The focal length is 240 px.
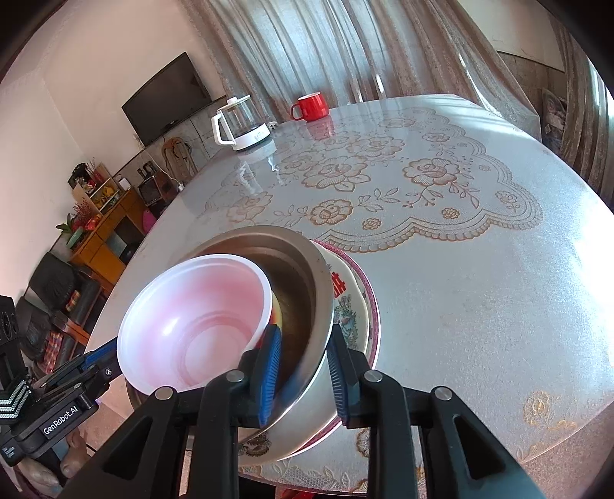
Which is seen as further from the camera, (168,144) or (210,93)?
(168,144)

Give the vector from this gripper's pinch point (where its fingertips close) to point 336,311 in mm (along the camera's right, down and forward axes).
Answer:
(23, -7, 30)

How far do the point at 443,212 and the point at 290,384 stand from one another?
23.8 centimetres

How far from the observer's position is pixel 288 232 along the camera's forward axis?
0.568 ft

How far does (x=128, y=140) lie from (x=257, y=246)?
2906 millimetres

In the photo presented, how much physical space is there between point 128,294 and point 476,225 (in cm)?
54.9

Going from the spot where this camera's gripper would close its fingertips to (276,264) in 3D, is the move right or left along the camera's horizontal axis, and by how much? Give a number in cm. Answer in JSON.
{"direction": "left", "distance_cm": 2.0}

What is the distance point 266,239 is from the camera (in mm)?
179

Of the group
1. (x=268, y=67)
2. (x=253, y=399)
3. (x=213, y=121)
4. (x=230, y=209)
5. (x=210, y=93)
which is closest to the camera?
(x=253, y=399)

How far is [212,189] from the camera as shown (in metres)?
0.522

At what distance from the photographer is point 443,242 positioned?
7.90 inches

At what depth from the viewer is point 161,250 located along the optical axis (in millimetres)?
418

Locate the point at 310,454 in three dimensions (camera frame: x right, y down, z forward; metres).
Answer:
(0.006, 0.129, 0.126)

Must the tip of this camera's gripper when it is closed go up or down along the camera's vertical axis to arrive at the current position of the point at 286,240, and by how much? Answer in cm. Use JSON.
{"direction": "up", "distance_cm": 5.7}

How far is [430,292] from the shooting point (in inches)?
6.88

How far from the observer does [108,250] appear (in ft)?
6.658

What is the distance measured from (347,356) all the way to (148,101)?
2.655m

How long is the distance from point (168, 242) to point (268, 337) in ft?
1.367

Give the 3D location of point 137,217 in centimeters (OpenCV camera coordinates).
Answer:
(-206.2, -64.4, 240.3)

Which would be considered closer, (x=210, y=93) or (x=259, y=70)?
(x=259, y=70)

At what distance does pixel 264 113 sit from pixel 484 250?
1972 mm

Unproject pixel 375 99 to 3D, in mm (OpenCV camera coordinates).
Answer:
(570, -1316, 1423)

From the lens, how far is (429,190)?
256mm

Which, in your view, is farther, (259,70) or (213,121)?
(259,70)

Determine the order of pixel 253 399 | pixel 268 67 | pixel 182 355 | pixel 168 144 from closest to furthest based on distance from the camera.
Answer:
pixel 253 399 < pixel 182 355 < pixel 268 67 < pixel 168 144

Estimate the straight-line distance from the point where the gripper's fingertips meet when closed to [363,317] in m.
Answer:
0.039

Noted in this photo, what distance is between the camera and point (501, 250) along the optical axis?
0.167 metres
